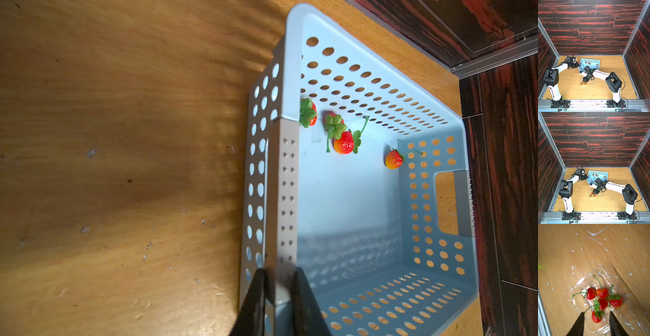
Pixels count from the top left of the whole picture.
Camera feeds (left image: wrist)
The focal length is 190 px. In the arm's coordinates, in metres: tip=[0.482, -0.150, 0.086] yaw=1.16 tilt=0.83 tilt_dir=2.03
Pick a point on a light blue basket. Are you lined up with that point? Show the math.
Light blue basket: pixel (379, 96)
Spot straight below the gripper: (272, 274)
Offset right in the picture: about 0.137 m
Offset up in the picture: about 0.131 m
Picture right, in the arm's axes = (cos(yaw), sin(yaw)) = (cos(1.16), sin(1.16)) = (0.399, 0.917)
Picture up, in the arm's axes = (-sin(yaw), cos(yaw)) = (-0.917, 0.399)
Move = offset right * picture right + offset up * picture up = 0.137 * (0.399, 0.917) + 0.131 * (-0.917, 0.399) = (-0.065, 0.178) m
New position = tip + move = (0.482, -0.150) + (-0.065, 0.178) = (0.417, 0.028) m
Distance to move = sqrt((-0.065)^2 + 0.178^2) = 0.189 m
Lined up (within 0.02 m)? 0.189 >= 0.02, so no
